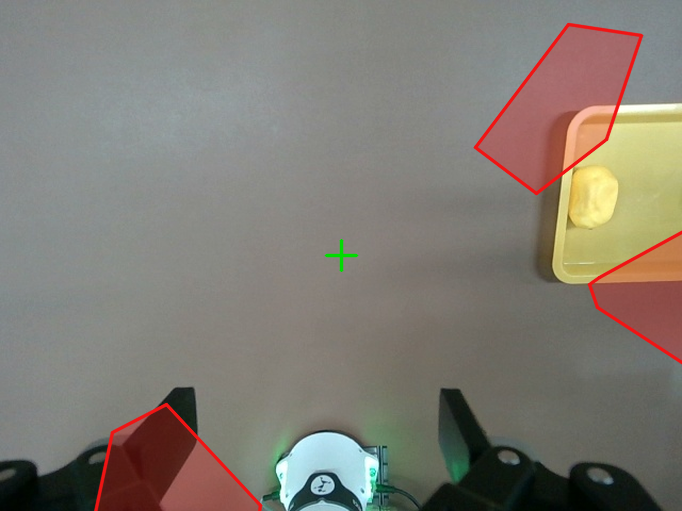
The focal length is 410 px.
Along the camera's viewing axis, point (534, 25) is 56 centimeters out.
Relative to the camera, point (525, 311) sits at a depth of 67 centimeters.
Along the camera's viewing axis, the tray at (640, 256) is 65 centimeters out.
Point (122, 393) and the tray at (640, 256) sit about 90 centimeters from each other.
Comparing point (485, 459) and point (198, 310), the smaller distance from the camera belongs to point (485, 459).
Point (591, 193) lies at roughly 59 centimeters from the camera.
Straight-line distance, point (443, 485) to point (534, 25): 65 centimeters.
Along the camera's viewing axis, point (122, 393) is 72 centimeters out.
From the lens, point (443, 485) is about 9 centimeters away.
